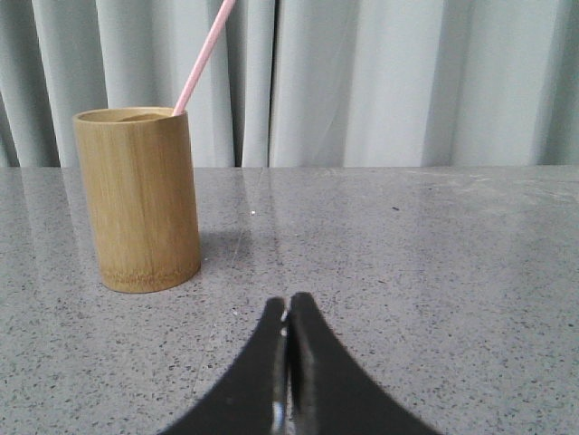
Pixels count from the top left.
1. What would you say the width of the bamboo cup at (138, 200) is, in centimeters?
7.4 centimeters
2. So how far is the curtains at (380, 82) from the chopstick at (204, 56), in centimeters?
40.6 centimeters
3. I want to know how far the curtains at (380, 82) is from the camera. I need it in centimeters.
67.1 centimeters
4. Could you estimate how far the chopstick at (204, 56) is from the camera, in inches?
12.9 inches
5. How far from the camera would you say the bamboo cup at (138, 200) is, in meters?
0.313 meters
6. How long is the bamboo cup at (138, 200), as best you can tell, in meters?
0.149 meters
